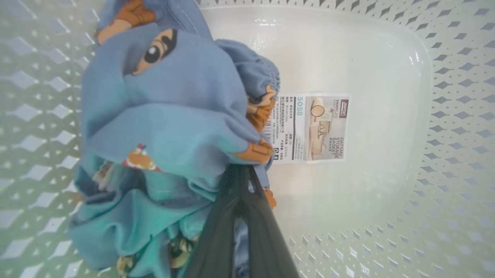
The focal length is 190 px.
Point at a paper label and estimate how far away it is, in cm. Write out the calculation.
Position in the image: (304, 130)
Edge pixels: (307, 93), (307, 163)
Span in the image = 163 − 93 = 70 px
Actual span ≈ 5.7 cm
Distance = focal length × actual span / span in the image = 190 × 5.7 / 70 = 15.5 cm
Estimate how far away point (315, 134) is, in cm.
15.5
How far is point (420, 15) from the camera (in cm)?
12.3
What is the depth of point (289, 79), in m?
0.145
